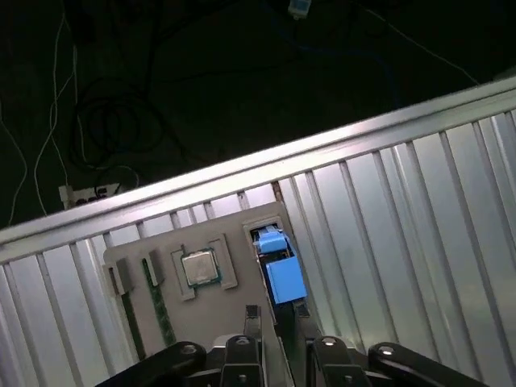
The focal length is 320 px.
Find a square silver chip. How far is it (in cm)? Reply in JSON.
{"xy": [199, 265], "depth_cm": 33.9}
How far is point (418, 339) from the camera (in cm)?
36.1
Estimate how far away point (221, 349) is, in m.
0.11
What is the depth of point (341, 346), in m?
0.11
